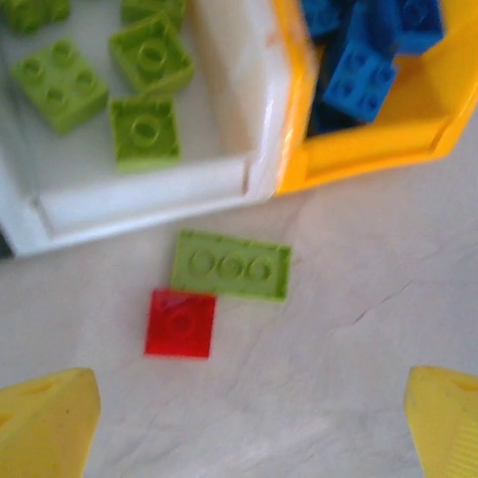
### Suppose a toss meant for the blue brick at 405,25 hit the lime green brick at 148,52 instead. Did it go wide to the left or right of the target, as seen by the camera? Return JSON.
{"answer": "left"}

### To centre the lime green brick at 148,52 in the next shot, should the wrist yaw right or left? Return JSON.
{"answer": "left"}

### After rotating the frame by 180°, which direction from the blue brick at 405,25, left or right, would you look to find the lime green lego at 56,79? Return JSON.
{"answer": "right"}

